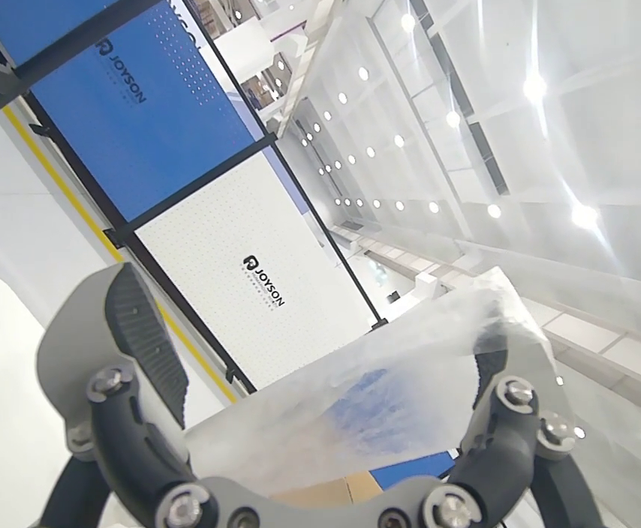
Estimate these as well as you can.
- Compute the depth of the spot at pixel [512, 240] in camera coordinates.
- 1029 cm
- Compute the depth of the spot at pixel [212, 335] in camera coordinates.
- 240 cm
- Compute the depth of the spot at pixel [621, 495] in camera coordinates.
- 923 cm
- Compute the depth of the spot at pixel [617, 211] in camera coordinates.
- 726 cm
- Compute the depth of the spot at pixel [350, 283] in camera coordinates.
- 247 cm
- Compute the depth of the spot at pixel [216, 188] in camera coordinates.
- 221 cm
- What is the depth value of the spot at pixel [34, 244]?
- 146 cm
